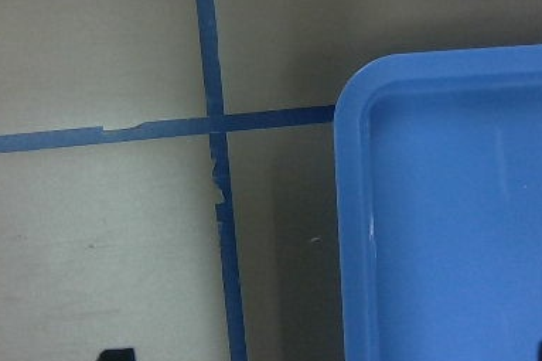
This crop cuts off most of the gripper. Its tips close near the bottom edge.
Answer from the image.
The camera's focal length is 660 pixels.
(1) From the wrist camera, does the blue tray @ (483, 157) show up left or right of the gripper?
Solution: right
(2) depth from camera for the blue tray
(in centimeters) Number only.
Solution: 38.5
